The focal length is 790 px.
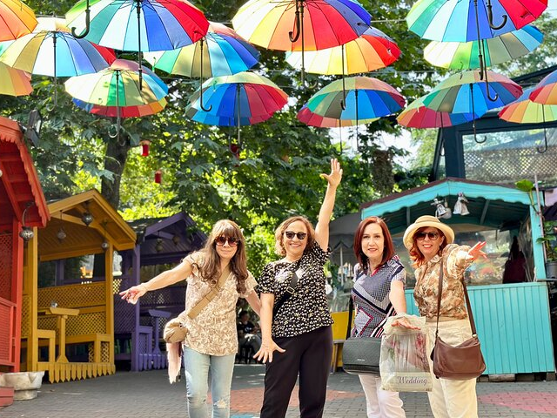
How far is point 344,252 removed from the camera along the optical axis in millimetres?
18935

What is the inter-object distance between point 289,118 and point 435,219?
417 inches

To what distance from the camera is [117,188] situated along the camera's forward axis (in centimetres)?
1751

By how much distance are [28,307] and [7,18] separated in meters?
7.24

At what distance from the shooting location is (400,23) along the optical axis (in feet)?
52.4

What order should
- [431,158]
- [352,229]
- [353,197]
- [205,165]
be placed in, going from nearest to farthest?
[205,165] < [352,229] < [353,197] < [431,158]

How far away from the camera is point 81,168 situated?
13691 mm

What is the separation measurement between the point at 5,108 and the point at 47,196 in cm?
235

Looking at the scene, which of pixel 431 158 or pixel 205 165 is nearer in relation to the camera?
pixel 205 165

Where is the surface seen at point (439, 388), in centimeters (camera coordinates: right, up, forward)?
(117, -130, 569)

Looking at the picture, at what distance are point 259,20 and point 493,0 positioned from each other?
2.33m

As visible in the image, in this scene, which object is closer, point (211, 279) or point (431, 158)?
point (211, 279)

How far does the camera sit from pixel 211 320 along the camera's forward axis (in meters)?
5.81

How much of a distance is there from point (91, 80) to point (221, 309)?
459cm

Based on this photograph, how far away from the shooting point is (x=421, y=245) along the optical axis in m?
5.82

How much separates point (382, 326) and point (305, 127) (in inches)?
414

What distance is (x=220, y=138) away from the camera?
52.3 ft

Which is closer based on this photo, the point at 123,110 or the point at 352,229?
the point at 123,110

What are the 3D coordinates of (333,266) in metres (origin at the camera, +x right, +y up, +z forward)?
(1.40, -1.44, 19.88)

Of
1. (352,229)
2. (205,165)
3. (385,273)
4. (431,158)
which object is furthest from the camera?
(431,158)

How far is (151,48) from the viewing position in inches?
312

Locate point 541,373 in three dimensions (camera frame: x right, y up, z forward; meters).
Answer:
(3.92, -2.44, 11.66)

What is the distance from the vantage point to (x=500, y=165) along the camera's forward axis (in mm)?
15915
